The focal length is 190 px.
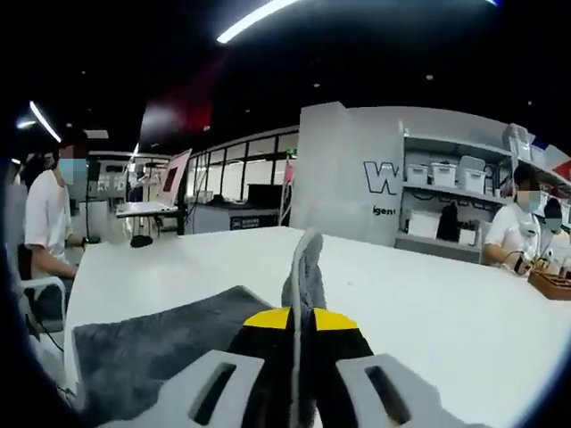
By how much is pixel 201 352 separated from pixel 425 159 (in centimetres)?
278.7

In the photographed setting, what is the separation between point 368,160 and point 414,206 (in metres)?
0.95

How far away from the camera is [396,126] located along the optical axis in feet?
7.31

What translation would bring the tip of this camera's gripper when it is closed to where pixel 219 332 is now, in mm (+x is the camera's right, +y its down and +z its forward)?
(-122, 104, 97)

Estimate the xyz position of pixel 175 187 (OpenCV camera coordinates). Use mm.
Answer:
(-491, -145, 652)

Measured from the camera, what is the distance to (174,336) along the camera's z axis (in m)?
0.19

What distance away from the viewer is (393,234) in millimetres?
2345

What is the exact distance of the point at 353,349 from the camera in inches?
2.56

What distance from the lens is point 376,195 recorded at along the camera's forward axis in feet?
8.23

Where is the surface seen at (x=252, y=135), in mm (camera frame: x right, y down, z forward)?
(-1076, -2209, 4289)

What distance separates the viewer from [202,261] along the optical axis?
0.50 meters

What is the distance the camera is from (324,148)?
270.1 centimetres

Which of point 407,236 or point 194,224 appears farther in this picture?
point 194,224

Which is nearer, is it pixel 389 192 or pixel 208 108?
pixel 208 108

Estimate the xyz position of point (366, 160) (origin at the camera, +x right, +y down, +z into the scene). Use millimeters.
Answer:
(1054, -916, 2542)

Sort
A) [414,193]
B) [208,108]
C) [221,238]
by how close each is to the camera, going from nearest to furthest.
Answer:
[208,108] → [221,238] → [414,193]

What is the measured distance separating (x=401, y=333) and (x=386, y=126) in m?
2.89

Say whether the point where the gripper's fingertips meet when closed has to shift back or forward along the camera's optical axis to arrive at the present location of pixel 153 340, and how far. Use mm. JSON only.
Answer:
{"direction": "forward", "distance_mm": 38}

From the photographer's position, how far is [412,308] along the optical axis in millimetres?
323

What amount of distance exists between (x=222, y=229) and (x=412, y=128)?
3.05 metres

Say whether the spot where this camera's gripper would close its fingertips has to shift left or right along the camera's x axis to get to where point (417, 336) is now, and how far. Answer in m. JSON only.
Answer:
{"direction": "right", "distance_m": 0.202}

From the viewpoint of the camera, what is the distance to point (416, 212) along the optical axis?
1887 mm

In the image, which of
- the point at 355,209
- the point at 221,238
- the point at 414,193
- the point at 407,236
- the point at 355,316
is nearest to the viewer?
the point at 355,316

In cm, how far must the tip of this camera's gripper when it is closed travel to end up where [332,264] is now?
49.8

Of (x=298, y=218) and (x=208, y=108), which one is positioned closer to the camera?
(x=208, y=108)

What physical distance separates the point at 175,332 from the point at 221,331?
7.3 centimetres

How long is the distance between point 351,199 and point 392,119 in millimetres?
1435
